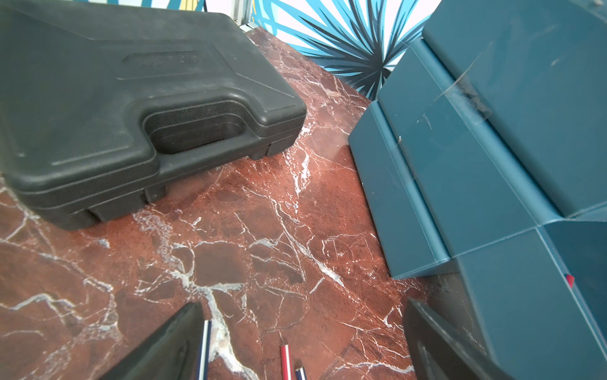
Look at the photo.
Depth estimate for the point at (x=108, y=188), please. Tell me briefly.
The depth is 14.4 centimetres.

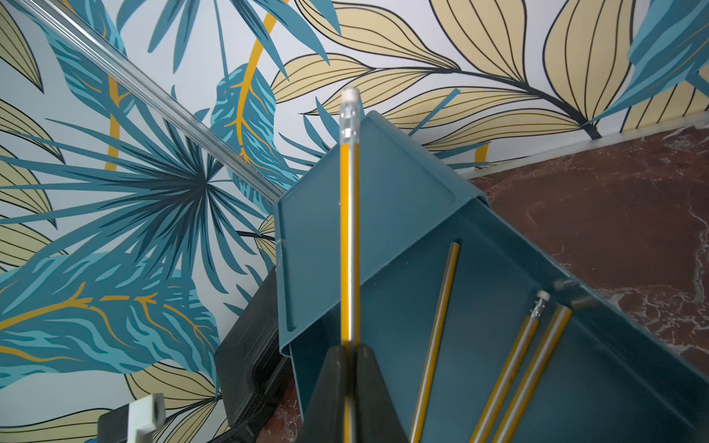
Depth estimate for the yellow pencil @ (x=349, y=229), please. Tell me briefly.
The depth is 8.7 centimetres.

